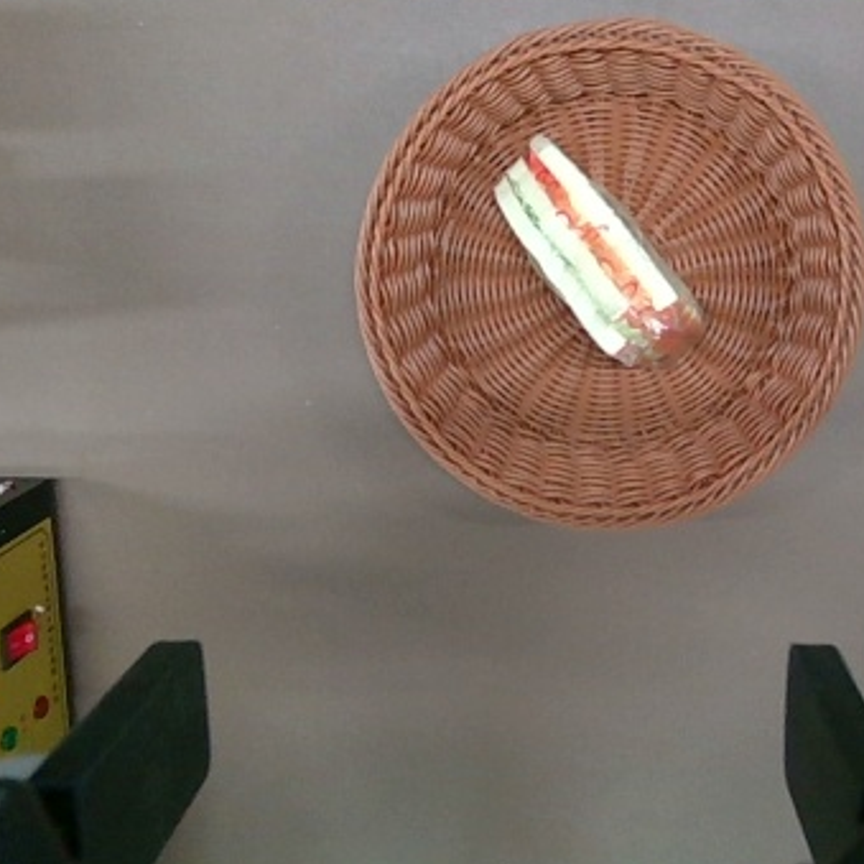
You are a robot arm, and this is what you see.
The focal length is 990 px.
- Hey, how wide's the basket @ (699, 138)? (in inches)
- I'd estimate 11.5 in.
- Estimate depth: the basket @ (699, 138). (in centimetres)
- About 59.3 cm from the camera.
